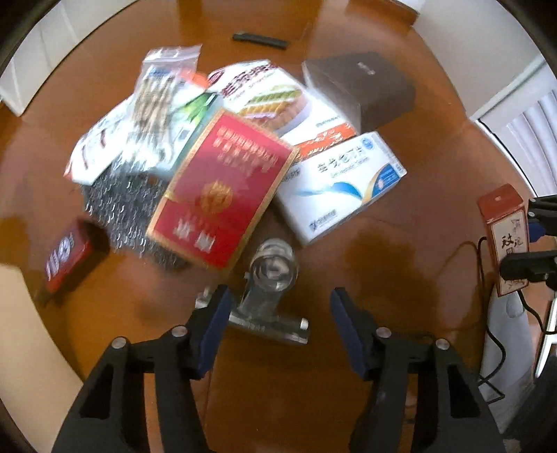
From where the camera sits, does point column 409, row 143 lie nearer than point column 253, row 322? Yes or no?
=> no
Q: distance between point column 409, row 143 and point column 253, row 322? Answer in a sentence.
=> They're about 214 mm apart.
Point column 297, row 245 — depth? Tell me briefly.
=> Around 143 mm.
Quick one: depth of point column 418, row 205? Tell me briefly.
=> Maybe 159 mm.
